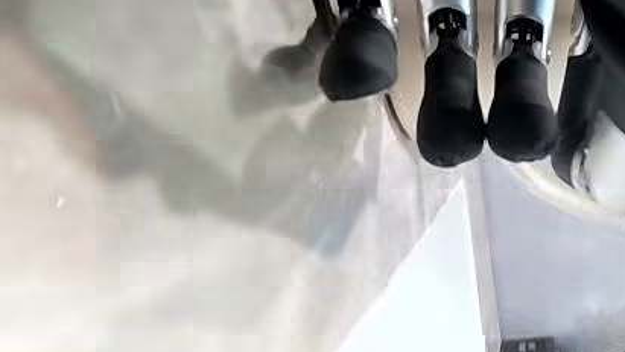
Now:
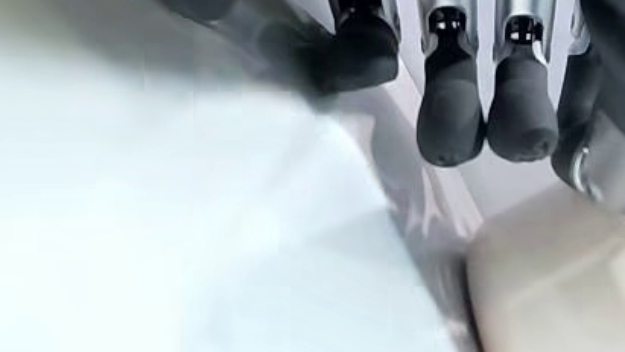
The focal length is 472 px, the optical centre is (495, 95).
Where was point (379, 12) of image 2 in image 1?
on the gripper
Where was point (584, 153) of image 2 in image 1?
on the gripper
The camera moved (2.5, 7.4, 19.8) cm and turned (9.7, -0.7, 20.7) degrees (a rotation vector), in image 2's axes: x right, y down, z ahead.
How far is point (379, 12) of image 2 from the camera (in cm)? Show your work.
Same point in image 1: it moves with the camera, so can't triangulate
Depth by eye ≈ 12.9 cm
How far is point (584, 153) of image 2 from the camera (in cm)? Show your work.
Same point in image 1: it moves with the camera, so can't triangulate
Depth by eye ≈ 11.5 cm
